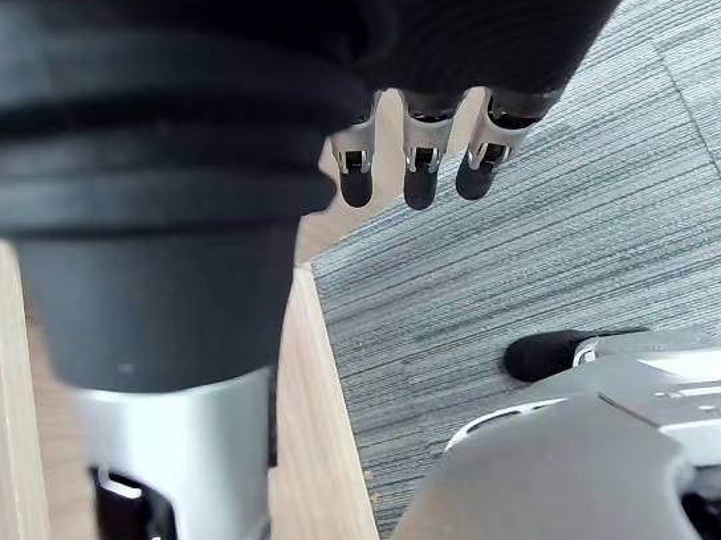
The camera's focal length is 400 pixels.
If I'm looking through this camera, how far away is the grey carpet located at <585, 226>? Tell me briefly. The distance from the camera to the grey carpet located at <585, 226> is 57.1 centimetres.
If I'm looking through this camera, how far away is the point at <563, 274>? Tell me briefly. The distance from the camera to the point at <563, 274> is 57.0 centimetres.
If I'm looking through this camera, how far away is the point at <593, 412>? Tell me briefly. The distance from the camera to the point at <593, 412> is 9.5 centimetres.
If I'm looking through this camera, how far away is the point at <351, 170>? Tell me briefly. The distance from the camera to the point at <351, 170> is 16.9 centimetres.
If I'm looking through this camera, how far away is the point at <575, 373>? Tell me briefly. The distance from the camera to the point at <575, 373> is 19.9 centimetres.
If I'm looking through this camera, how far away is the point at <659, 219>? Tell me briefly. The distance from the camera to the point at <659, 219> is 53.8 centimetres.
